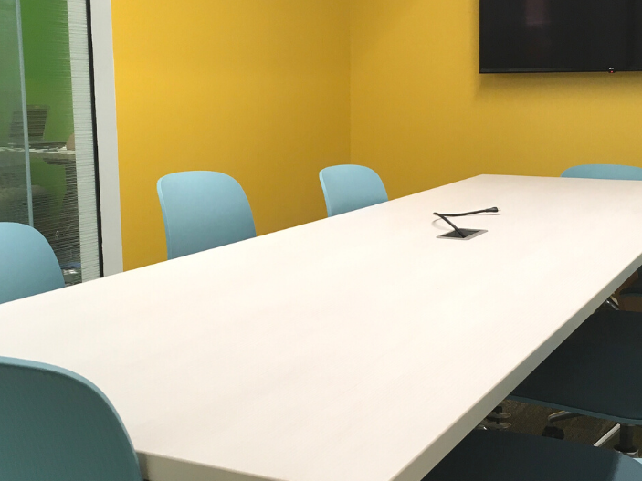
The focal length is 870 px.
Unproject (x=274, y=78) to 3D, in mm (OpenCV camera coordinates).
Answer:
(-267, -936, 5019)

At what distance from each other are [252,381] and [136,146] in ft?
9.59

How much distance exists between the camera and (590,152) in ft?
16.6

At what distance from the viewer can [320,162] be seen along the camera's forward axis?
5525 millimetres

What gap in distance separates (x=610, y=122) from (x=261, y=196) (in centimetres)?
205

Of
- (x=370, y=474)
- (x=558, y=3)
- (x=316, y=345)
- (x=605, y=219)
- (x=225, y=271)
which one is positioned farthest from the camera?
(x=558, y=3)

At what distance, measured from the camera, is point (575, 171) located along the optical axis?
14.4 feet

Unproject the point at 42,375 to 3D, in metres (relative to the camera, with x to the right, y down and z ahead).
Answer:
(-0.30, 0.14, 0.94)

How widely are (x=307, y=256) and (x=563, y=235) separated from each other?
0.81 m

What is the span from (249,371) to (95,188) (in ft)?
9.08

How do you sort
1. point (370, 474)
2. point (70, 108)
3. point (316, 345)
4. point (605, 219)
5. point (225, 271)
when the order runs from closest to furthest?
point (370, 474)
point (316, 345)
point (225, 271)
point (605, 219)
point (70, 108)

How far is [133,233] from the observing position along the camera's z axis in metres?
4.12

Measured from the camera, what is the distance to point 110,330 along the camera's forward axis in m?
1.63

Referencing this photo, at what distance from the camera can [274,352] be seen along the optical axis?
1475 mm

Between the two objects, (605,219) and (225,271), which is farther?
(605,219)

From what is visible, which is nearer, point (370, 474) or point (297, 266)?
point (370, 474)

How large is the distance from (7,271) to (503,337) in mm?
1290

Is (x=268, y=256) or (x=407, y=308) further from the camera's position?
(x=268, y=256)

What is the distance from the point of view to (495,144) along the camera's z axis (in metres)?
5.32

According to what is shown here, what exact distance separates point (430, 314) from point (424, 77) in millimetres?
4004

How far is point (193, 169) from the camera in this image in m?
4.51

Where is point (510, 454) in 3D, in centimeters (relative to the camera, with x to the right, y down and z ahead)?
(38, 43, 171)

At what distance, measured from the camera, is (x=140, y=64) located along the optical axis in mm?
4052
